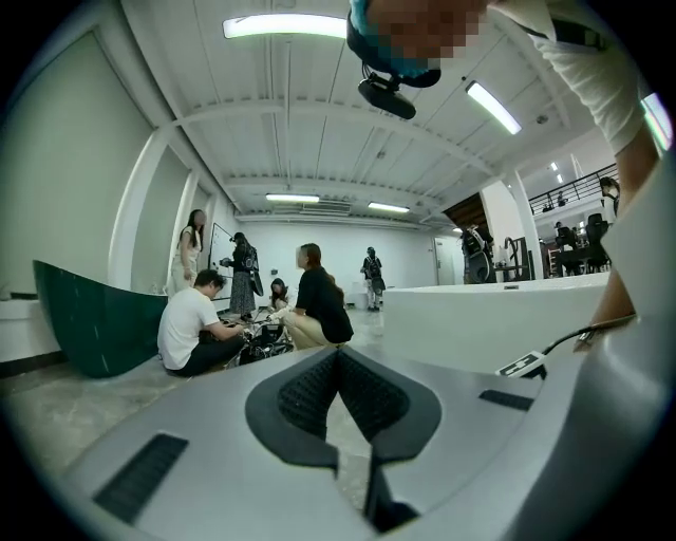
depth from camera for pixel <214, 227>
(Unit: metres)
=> 2.366 metres.
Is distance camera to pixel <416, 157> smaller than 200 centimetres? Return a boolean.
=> False
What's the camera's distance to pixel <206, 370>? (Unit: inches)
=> 33.0 inches.
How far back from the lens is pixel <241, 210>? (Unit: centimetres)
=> 391.4 centimetres.
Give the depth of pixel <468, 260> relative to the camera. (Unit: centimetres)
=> 214.6 centimetres.
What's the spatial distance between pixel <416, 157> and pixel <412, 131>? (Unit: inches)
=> 33.1 inches.
